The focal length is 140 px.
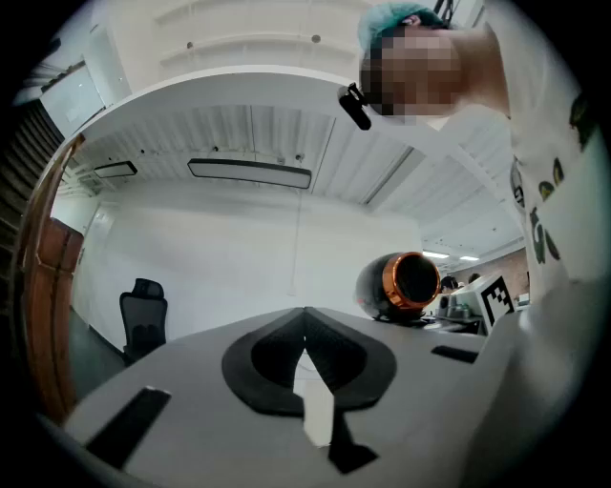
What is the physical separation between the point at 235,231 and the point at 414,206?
2.684m

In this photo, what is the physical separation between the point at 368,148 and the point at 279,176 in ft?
3.229

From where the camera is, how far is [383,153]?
1307 millimetres

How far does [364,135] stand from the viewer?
1.161 meters

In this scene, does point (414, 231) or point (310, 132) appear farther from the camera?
point (414, 231)

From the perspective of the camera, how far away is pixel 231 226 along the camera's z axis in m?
1.669

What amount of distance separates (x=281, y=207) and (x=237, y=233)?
2.169ft

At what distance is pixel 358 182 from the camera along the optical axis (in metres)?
1.728

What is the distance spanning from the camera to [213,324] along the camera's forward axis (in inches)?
47.13

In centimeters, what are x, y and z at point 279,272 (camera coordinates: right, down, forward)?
(-28.6, 31.7, 153.2)

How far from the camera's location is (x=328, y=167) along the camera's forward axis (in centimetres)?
156.6

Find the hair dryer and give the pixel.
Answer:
[406,283]

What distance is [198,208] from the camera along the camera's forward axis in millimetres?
1704

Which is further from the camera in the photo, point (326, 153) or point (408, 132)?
point (326, 153)

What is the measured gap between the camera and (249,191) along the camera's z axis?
1.914 metres

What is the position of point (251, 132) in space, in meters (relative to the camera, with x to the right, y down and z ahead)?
(-0.549, -1.124, 1.204)

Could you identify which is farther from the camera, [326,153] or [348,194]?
[348,194]

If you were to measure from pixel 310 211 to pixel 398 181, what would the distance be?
1.167 meters
